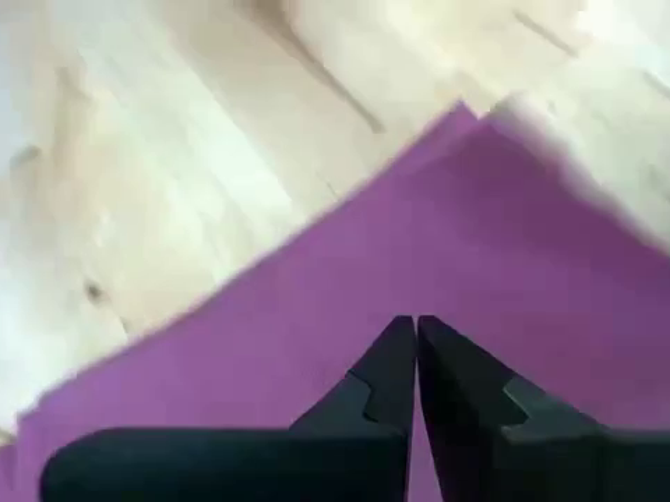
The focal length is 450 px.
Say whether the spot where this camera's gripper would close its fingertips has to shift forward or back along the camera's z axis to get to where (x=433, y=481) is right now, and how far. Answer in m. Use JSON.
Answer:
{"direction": "forward", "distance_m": 0.029}

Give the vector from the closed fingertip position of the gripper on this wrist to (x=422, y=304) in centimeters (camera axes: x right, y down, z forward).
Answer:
(1.2, 0.0, 4.8)

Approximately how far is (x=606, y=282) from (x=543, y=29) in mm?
104

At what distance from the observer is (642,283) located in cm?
13.6

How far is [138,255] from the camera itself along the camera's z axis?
20.3 centimetres

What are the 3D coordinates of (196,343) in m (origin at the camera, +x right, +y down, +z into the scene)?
(-0.053, 0.036, 0.180)

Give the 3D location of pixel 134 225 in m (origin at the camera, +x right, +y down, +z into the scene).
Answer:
(-0.089, -0.011, 0.209)

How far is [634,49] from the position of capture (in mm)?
160

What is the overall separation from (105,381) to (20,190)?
11.8cm

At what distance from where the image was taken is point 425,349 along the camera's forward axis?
0.289 feet

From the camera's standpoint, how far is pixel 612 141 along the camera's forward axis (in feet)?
0.502

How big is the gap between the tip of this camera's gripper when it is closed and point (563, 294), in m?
0.065

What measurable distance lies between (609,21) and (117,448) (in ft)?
0.679

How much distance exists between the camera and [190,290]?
0.189 meters

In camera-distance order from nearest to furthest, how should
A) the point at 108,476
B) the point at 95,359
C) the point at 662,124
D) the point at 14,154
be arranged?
the point at 108,476, the point at 662,124, the point at 95,359, the point at 14,154

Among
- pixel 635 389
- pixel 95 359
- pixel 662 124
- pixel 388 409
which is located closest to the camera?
pixel 388 409

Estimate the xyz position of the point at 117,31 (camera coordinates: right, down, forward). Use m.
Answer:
(-0.117, -0.119, 0.255)

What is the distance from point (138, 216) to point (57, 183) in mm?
56

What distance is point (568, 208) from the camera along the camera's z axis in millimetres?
150

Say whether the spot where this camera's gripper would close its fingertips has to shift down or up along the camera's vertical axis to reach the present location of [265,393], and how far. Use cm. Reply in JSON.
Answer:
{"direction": "down", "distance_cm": 3.2}

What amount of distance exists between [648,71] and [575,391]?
0.386 feet

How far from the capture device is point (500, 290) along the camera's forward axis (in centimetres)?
14.9

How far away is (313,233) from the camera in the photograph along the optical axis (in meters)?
0.179

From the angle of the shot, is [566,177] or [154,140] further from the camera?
[154,140]

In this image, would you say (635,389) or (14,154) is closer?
(635,389)

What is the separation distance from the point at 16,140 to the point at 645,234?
0.297m

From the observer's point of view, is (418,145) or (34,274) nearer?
(418,145)
